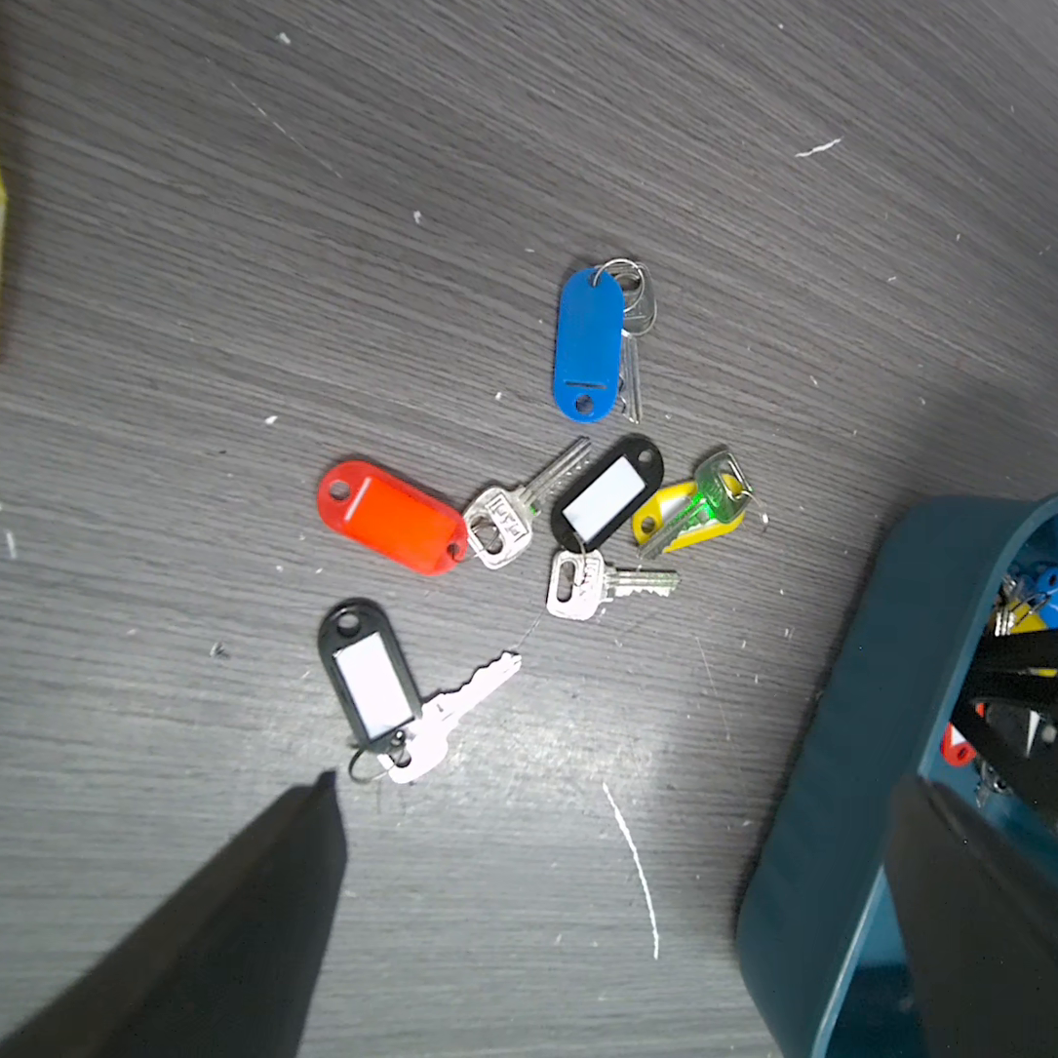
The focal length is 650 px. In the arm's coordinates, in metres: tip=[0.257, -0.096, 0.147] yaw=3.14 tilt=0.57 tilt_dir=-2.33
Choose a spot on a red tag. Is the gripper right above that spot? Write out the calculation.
Red tag: at (395, 516)
Where the gripper would land: (438, 593)
Gap right in the image ≈ -0.013 m
Gap up in the image ≈ 0.026 m
Image right, in the arm's axes = (cos(yaw), sin(yaw)) = (cos(3.14), sin(3.14)) = (-1.000, 0.002)
Image up, in the arm's axes = (-sin(yaw), cos(yaw)) = (-0.002, -1.000)
Move = gap right × image right + gap up × image up = -0.013 × (-1.000, 0.002) + 0.026 × (-0.002, -1.000) = (0.013, -0.026) m
Goal = tip + move = (0.257, -0.096) + (0.013, -0.026) = (0.270, -0.122) m
Distance to move = √(0.013² + (-0.026)²) = 0.029 m
Lined up (within 0.02 m)? 0.029 ≥ 0.02, so no
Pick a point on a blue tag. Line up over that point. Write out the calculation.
Blue tag: at (587, 342)
Where the gripper would land: (438, 593)
Gap right in the image ≈ 0.050 m
Gap up in the image ≈ 0.078 m
Image right, in the arm's axes = (cos(yaw), sin(yaw)) = (cos(3.14), sin(3.14)) = (-1.000, 0.002)
Image up, in the arm's axes = (-sin(yaw), cos(yaw)) = (-0.002, -1.000)
Move = gap right × image right + gap up × image up = 0.050 × (-1.000, 0.002) + 0.078 × (-0.002, -1.000) = (-0.050, -0.078) m
Goal = tip + move = (0.257, -0.096) + (-0.050, -0.078) = (0.207, -0.174) m
Distance to move = √((-0.050)² + (-0.078)²) = 0.093 m
Lined up before the move (within 0.02 m)? 0.093 ≥ 0.02, so no
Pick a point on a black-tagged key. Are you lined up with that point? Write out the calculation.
Black-tagged key: at (365, 667)
Where the gripper would land: (438, 593)
Gap right in the image ≈ -0.024 m
Gap up in the image ≈ -0.019 m
Image right, in the arm's axes = (cos(yaw), sin(yaw)) = (cos(3.14), sin(3.14)) = (-1.000, 0.002)
Image up, in the arm's axes = (-sin(yaw), cos(yaw)) = (-0.002, -1.000)
Move = gap right × image right + gap up × image up = -0.024 × (-1.000, 0.002) + (-0.019) × (-0.002, -1.000) = (0.024, 0.019) m
Goal = tip + move = (0.257, -0.096) + (0.024, 0.019) = (0.281, -0.077) m
Distance to move = √(0.024² + 0.019²) = 0.031 m
Lined up (within 0.02 m)? 0.031 ≥ 0.02, so no
